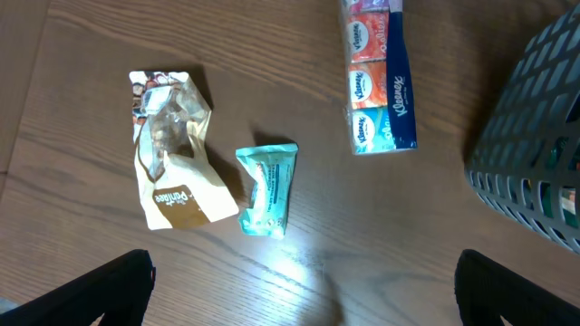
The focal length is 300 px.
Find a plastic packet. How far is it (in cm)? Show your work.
Pixel: (379, 89)
Endpoints: (347, 77), (409, 73)
Size in the image = sqrt((409 - 347)**2 + (77 - 73)**2) = 62 px
Physical size ~ 7.1 cm
Distance from the camera = focal length * physical size / size in the image = 300 * 7.1 / 62 = 34.4 cm
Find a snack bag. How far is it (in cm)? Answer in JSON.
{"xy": [184, 193], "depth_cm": 38.0}
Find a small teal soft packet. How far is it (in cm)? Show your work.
Pixel: (268, 161)
Endpoints: (266, 146), (270, 236)
Size in the image = sqrt((270 - 266)**2 + (236 - 146)**2) = 90 px
Physical size ~ 12.1 cm
Distance from the camera = focal length * physical size / size in the image = 300 * 12.1 / 90 = 40.3 cm
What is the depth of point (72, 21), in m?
0.444
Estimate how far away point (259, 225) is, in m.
0.376
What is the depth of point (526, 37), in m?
0.373
